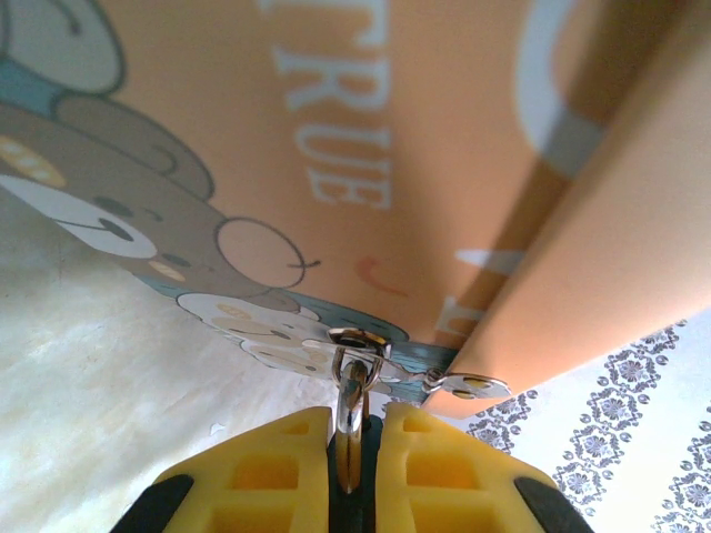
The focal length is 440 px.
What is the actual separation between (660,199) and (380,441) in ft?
0.20

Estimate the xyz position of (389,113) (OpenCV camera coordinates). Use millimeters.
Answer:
(3, -12, 33)

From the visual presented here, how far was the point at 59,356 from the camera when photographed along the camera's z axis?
10.7cm

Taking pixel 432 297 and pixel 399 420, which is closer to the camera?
pixel 432 297

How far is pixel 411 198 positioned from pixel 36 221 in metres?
0.08

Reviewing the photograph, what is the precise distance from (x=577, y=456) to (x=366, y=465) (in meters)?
0.69

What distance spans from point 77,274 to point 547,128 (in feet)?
0.35

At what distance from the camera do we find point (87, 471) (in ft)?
0.44

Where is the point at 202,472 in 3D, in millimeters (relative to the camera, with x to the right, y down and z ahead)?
(-22, 30, 65)

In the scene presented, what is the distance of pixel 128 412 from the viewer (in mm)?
142

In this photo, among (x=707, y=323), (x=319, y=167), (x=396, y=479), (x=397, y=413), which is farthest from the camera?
(x=707, y=323)

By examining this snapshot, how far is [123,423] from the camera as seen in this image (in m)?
0.14

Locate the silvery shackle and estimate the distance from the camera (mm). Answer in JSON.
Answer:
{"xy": [352, 389], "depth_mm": 71}

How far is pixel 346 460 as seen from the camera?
0.228 ft

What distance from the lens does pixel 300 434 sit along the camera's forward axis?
77 mm

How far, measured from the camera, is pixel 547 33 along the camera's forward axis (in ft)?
0.09

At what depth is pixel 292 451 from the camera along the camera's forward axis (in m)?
0.07

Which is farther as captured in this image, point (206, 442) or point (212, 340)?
point (206, 442)
